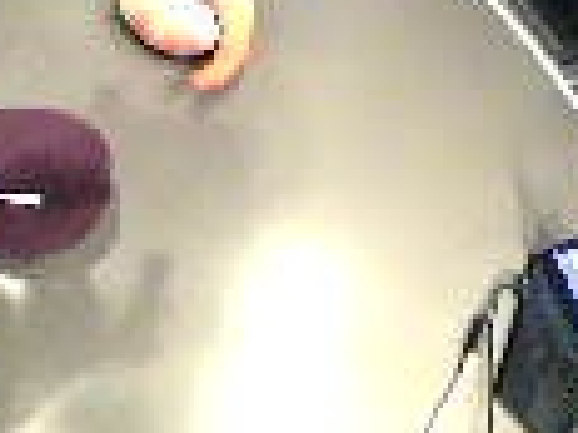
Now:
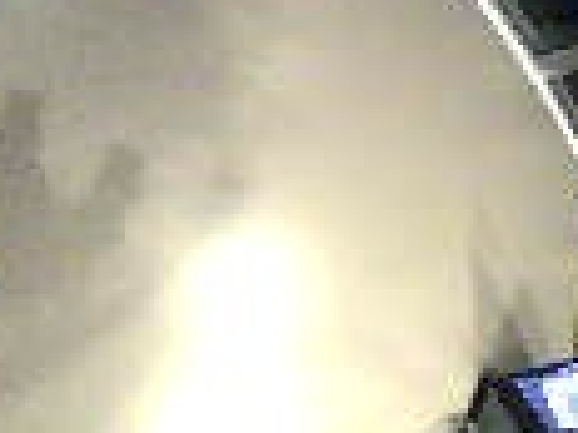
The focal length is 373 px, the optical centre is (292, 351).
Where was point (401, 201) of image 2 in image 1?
[464, 123]
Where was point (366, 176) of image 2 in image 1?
[445, 105]
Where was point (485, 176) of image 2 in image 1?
[516, 126]
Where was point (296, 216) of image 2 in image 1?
[414, 113]
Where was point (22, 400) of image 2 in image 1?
[305, 148]
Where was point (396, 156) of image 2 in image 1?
[459, 99]
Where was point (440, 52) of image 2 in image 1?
[478, 46]
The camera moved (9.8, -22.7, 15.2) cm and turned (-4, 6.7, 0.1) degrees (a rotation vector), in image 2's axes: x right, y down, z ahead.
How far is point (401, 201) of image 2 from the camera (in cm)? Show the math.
In image 1: (464, 123)
Lens distortion: too large to triangulate
Depth by eye ≈ 29.5 cm
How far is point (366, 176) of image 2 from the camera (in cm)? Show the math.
In image 1: (445, 105)
Lens distortion: too large to triangulate
Depth by eye ≈ 26.6 cm
